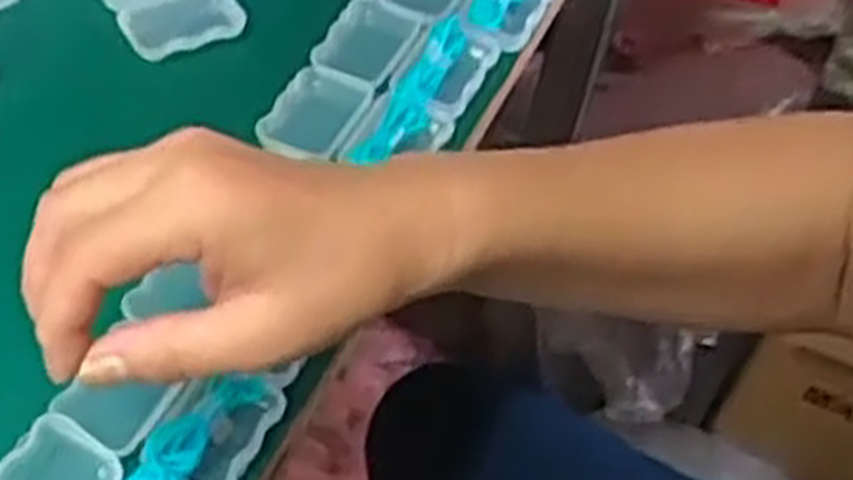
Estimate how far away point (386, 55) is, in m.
0.567
